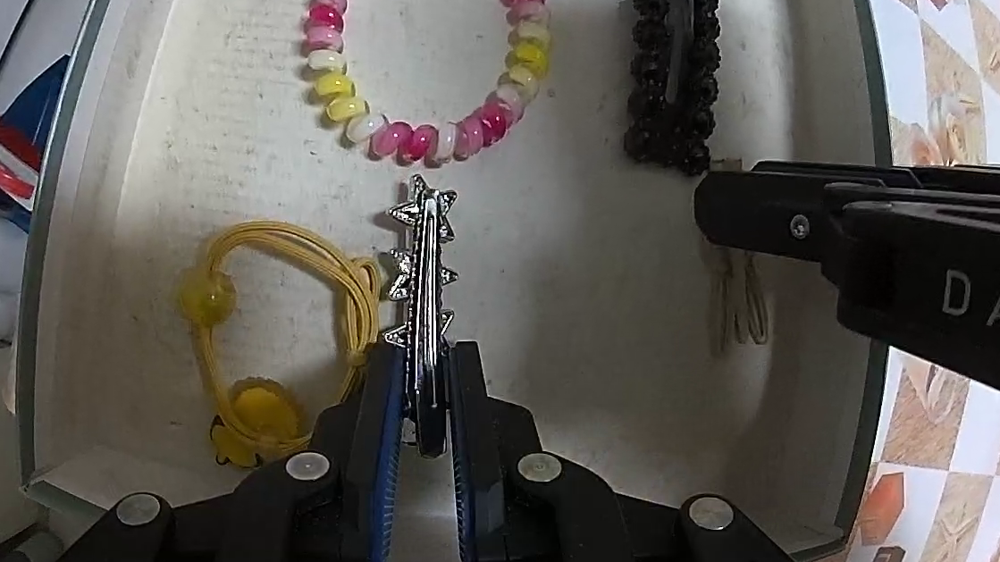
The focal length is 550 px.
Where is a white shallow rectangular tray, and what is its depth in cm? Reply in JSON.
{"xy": [186, 130], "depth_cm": 13.1}
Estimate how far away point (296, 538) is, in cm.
6.6
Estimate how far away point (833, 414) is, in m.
0.120
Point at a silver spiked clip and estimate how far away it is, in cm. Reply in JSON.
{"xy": [419, 279], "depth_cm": 12.7}
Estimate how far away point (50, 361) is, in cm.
9.9
